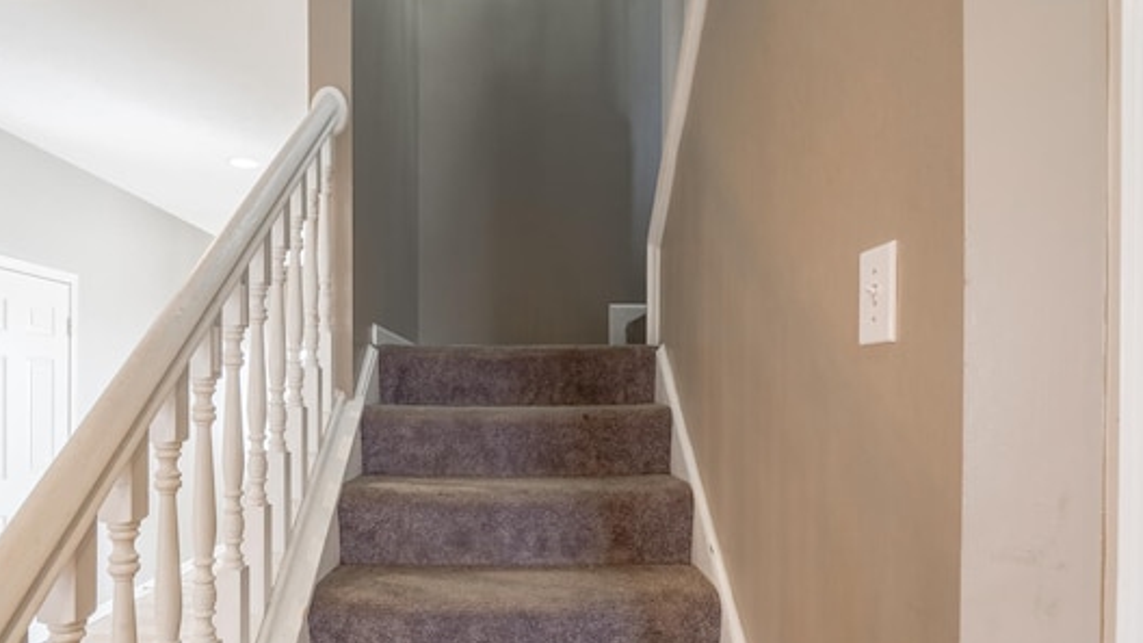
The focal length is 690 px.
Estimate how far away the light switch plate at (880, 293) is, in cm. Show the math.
Edges: (878, 245), (878, 344)
True size ≈ 11.6 cm
Size in pixels = 344 - 245 = 99 px
Distance = focal length * true size / size in pixels = 690 * 11.6 / 99 = 80.8 cm
